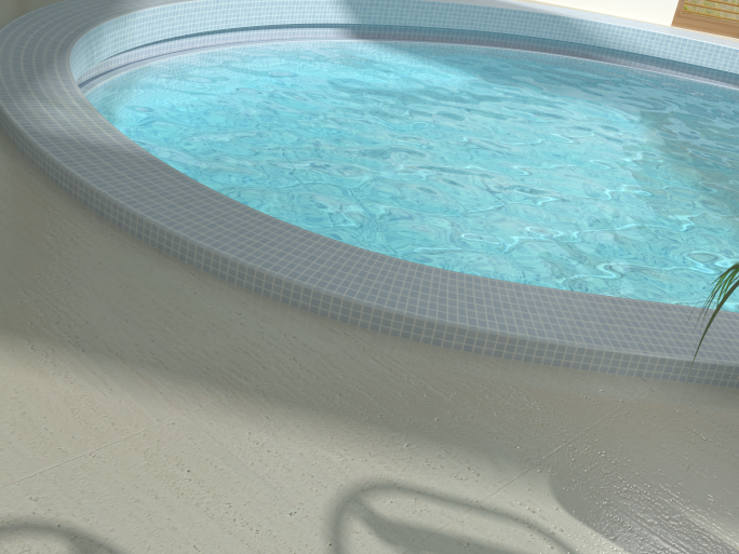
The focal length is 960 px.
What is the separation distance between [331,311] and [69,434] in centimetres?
88

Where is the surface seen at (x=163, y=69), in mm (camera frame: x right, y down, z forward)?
(-1188, -1198, 5505)

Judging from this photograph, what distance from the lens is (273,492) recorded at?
2.09 metres

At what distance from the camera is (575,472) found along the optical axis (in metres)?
2.35

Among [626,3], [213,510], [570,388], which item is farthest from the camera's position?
[626,3]

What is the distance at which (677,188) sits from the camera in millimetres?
5317

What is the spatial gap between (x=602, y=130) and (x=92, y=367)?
4.47 metres

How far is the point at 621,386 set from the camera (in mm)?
2756

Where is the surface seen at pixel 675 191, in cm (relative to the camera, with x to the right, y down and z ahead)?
(170, -47, 526)

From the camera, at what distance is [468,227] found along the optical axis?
4260 mm

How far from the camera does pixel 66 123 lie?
355cm

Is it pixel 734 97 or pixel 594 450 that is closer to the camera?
pixel 594 450

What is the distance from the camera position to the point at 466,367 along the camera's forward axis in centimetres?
269

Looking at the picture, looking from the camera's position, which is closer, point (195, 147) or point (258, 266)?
point (258, 266)

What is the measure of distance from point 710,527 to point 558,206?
262 centimetres

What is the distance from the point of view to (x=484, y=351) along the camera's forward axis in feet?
9.06

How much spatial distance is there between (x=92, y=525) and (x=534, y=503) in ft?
3.18

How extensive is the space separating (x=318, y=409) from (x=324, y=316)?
1.51ft

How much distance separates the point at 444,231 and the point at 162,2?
247cm

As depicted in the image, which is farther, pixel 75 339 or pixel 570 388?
pixel 570 388

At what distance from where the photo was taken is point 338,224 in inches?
159

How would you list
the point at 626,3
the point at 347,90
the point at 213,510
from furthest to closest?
the point at 626,3
the point at 347,90
the point at 213,510

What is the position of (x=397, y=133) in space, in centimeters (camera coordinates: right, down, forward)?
(15, -79, 526)
